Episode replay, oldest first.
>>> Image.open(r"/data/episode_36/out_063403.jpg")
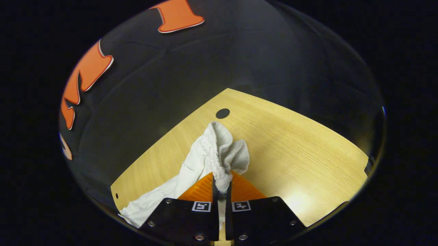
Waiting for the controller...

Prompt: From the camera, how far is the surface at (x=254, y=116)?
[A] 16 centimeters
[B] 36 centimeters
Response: B

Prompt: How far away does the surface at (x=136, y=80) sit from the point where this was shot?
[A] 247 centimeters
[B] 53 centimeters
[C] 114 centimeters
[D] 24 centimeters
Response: D

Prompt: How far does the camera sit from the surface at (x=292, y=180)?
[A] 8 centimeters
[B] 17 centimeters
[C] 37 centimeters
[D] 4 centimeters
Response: B

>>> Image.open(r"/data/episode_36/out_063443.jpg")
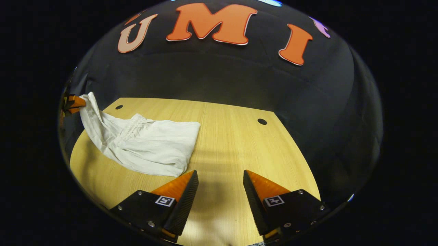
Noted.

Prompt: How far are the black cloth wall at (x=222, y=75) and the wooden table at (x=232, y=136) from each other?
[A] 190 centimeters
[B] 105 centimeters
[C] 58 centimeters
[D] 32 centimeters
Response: D

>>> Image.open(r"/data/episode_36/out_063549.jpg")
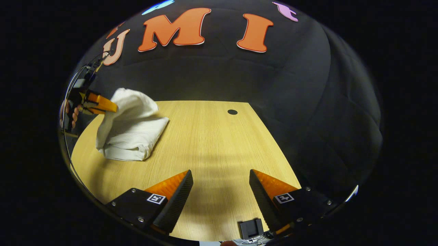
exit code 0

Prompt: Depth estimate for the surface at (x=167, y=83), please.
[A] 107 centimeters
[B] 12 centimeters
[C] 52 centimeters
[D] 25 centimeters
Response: C

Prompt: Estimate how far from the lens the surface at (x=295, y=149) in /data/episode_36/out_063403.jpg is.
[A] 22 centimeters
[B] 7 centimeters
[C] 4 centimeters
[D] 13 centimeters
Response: A

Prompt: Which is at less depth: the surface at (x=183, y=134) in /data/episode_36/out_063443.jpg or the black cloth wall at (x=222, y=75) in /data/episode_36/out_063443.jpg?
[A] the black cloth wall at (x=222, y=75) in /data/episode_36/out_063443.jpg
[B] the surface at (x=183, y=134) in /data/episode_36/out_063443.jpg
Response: B

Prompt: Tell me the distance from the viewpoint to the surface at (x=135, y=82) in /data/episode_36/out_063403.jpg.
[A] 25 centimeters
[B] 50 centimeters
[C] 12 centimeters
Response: A

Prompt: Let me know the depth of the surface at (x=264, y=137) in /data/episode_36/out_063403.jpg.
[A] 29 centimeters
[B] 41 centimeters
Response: A

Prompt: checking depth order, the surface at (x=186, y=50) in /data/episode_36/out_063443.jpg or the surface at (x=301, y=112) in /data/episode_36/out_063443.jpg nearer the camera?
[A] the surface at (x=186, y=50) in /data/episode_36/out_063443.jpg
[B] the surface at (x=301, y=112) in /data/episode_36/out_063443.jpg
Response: A

